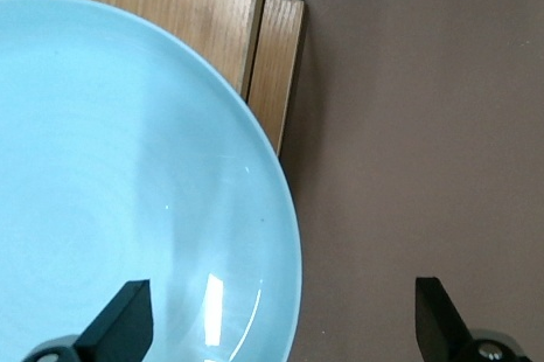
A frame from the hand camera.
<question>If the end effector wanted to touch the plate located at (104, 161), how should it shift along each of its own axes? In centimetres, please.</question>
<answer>6.6 centimetres to the left, 4.5 centimetres up and 0.8 centimetres forward</answer>
